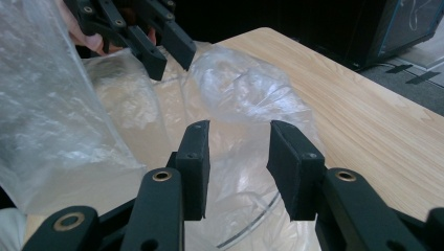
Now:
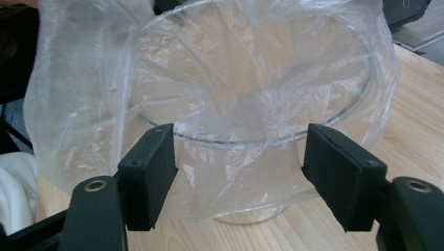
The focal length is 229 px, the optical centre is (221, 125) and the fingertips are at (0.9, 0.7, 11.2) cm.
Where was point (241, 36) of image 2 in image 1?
[195, 116]
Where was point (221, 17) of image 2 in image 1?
[182, 97]
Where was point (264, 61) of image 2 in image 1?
[220, 137]
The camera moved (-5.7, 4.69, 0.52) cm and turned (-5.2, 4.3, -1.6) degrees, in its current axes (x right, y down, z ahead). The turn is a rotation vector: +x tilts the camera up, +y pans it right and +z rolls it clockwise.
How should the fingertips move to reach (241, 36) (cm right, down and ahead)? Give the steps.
In image 1: (195, 116)
Lens distortion: small
With the camera's turn undone = (195, 116) rotated by (5.2, -4.3, 1.6) degrees = (178, 94)
Shift in x = 178 - 241 = -63 px
Pixels from centre = 178 - 221 = -43 px
Depth = (focal length × move right - pixels from centre × move ahead) / shift = (229 × (-5.7) - (-43) × 0.52) / (-63) = (-1305.3 - (-22.36)) / (-63) = -1282.94 / (-63) = 20.4 cm
Right of the camera = (x - centre x) × depth / focal length = (241 - 221) × 20.4 / 229 = 1.8 cm
Down from the camera = (y - centre y) × depth / focal length = (36 - 125) × 20.4 / 229 = -7.9 cm
Offset = (right, down, depth) - fingertips = (1.8, -7.9, 20.4) - (0.9, 0.7, 11.2) = (0.9, -8.6, 9.2) cm
Would closing now pinch that exact spot? no
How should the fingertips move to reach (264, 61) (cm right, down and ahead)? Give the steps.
In image 1: (220, 137)
Lens distortion: small
With the camera's turn undone = (220, 137) rotated by (5.2, -4.3, 1.6) degrees = (203, 116)
Shift in x = 203 - 264 = -61 px
Pixels from centre = 203 - 221 = -18 px
Depth = (focal length × move right - pixels from centre × move ahead) / shift = (229 × (-5.7) - (-18) × 0.52) / (-61) = (-1305.3 - (-9.36)) / (-61) = -1295.94 / (-61) = 21.2 cm
Right of the camera = (x - centre x) × depth / focal length = (264 - 221) × 21.2 / 229 = 4.0 cm
Down from the camera = (y - centre y) × depth / focal length = (61 - 125) × 21.2 / 229 = -5.9 cm
Offset = (right, down, depth) - fingertips = (4.0, -5.9, 21.2) - (0.9, 0.7, 11.2) = (3.1, -6.6, 10.0) cm
Would closing now pinch that exact spot? no
